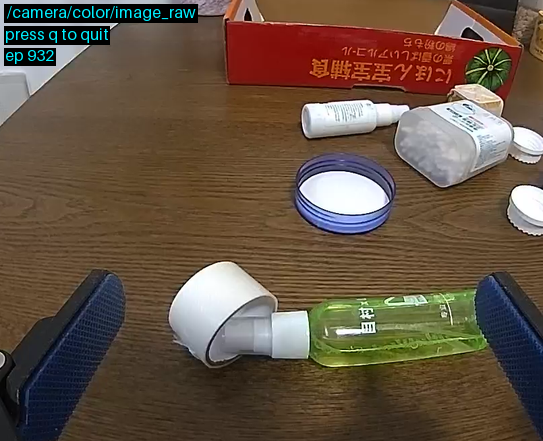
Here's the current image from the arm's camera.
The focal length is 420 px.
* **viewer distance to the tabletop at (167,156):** 318mm
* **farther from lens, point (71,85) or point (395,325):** point (71,85)
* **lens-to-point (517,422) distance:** 158mm
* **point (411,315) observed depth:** 175mm
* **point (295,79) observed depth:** 408mm
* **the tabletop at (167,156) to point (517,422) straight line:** 295mm
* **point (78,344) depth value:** 86mm
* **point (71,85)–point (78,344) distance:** 419mm
